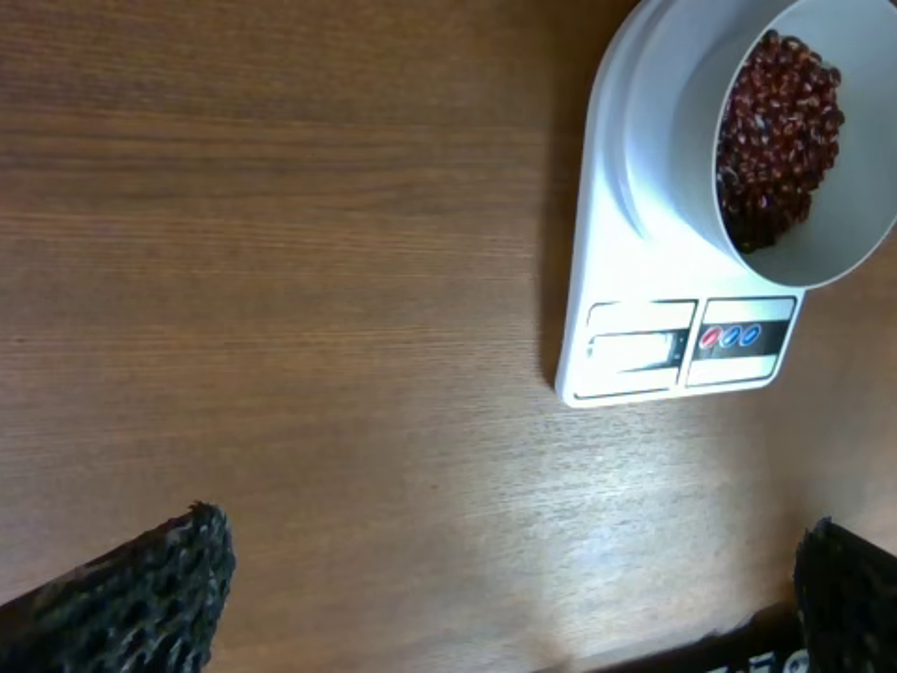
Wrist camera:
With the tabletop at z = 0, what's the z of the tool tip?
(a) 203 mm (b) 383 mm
(a)
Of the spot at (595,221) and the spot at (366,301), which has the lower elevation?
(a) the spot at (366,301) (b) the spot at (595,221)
(a)
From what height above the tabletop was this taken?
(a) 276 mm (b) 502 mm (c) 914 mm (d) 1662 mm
(a)
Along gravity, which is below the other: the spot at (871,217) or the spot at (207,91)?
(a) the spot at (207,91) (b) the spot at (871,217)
(a)
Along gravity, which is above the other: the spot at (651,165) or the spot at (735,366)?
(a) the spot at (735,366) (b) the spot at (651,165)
(b)
